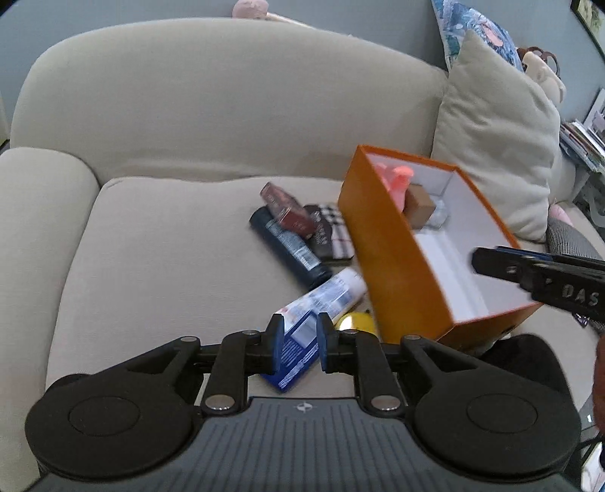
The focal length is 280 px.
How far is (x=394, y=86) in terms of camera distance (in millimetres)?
494

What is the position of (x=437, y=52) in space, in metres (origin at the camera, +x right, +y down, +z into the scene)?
(0.388, -0.577, 0.606)

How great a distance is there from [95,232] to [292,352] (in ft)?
1.142

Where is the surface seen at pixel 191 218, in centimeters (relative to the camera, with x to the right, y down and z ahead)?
(-17.6, -4.9, 41.0)

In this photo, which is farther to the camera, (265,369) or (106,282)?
(106,282)

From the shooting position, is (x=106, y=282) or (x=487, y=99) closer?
(x=106, y=282)

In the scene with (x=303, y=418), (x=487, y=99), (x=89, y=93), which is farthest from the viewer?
(x=487, y=99)

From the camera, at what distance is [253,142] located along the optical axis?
49.0 cm

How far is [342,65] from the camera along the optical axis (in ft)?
1.488

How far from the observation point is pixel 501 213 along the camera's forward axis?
0.535 m

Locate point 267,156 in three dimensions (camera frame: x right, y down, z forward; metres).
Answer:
(-0.071, -0.177, 0.512)

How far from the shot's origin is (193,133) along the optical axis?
1.484 feet

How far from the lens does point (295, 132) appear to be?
0.498 meters

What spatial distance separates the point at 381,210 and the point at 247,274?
189 mm

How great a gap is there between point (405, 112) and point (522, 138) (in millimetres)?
292

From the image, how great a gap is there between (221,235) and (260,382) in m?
0.217

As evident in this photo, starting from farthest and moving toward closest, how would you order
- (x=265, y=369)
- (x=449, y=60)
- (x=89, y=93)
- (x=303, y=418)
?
(x=449, y=60)
(x=89, y=93)
(x=265, y=369)
(x=303, y=418)

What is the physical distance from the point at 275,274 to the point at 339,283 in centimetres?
8.6

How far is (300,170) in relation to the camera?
54.4 centimetres

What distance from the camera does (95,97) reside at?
0.363 m

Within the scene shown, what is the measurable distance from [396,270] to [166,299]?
0.900 ft

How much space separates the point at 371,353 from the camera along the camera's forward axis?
3.31 inches

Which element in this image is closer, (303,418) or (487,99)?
(303,418)
